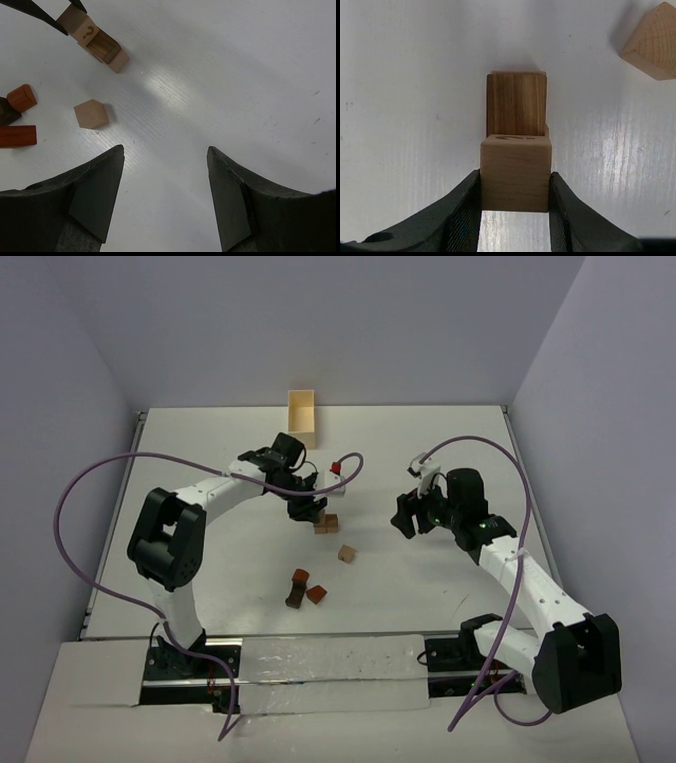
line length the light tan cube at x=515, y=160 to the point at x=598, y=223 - 0.05m
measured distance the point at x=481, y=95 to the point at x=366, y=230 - 0.12m
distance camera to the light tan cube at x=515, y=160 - 0.13m
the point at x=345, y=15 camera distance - 0.21m
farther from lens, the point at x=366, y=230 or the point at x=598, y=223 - The point at x=366, y=230
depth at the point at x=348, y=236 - 0.22m
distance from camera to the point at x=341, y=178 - 0.22m
